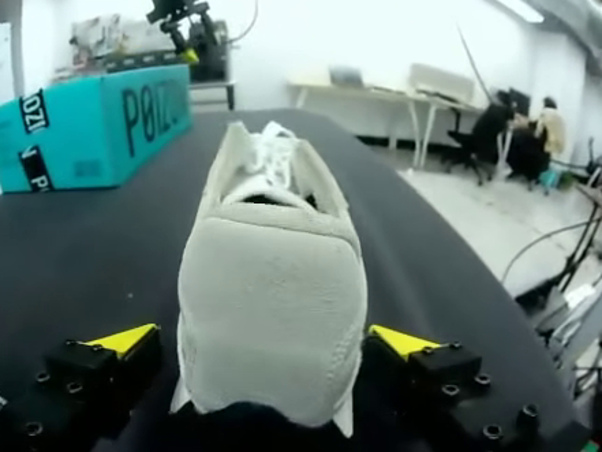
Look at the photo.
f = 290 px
distance from camera to the surface at [44, 298] (meters)? -> 0.158m
camera to the surface at [317, 14] distance pls
I need it in meters. -> 2.409m
need distance the surface at [137, 424] to the surface at [423, 180]
I need it in meters. -> 2.866m
How much farther off is the surface at [217, 101] than the surface at [124, 108] (meters)? -> 2.440m
what's the real distance the surface at [124, 108] to the surface at [217, 101]
I need it in meters. -> 2.769m
Which lies at a shorter distance from the camera: the surface at [137, 424] or the surface at [161, 97]? -> The surface at [137, 424]
